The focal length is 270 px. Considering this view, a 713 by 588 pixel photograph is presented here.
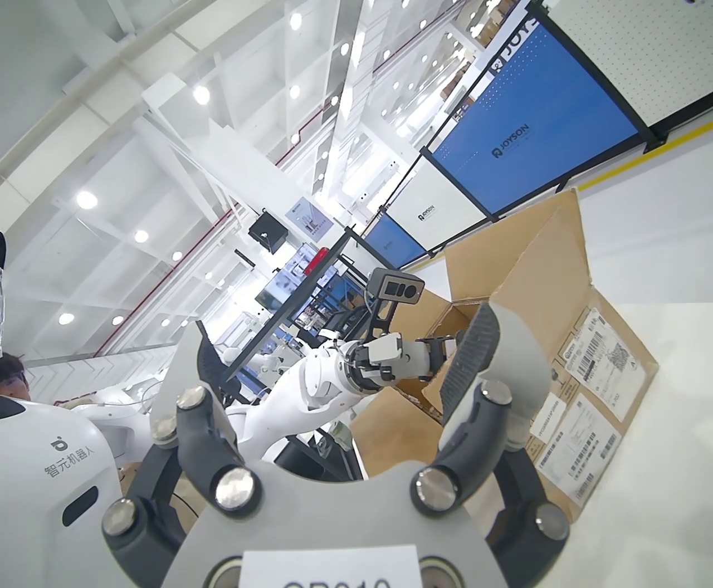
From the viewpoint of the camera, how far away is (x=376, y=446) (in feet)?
1.426

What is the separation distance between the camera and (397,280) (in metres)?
0.340

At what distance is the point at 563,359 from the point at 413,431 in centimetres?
22.1

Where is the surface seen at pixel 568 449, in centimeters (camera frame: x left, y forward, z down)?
(-24.9, 29.5, 17.4)

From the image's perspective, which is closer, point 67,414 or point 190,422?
point 190,422

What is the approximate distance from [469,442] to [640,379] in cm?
42.4

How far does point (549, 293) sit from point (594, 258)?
1.527 metres

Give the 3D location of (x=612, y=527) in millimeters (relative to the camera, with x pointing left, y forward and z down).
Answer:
(-282, 258, 245)

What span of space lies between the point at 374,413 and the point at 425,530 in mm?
493

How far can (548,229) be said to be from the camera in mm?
308

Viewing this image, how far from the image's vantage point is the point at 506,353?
0.263 ft

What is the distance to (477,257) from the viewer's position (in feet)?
1.623

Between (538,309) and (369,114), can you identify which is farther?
(369,114)

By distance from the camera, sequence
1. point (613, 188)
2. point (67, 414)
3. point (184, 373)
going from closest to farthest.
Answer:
1. point (184, 373)
2. point (67, 414)
3. point (613, 188)

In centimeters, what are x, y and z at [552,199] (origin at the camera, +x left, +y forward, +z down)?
(-25.9, 33.0, -12.5)

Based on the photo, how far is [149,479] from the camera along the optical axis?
73 millimetres

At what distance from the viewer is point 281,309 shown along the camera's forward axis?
0.983 metres

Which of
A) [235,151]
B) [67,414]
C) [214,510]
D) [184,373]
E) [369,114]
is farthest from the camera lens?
[369,114]

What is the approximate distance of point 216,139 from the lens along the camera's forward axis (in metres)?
3.874

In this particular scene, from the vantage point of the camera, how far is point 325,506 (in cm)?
6.1

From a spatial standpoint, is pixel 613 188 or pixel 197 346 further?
pixel 613 188

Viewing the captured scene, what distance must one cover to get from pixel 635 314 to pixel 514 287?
276 mm

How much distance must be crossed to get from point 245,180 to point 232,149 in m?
0.514
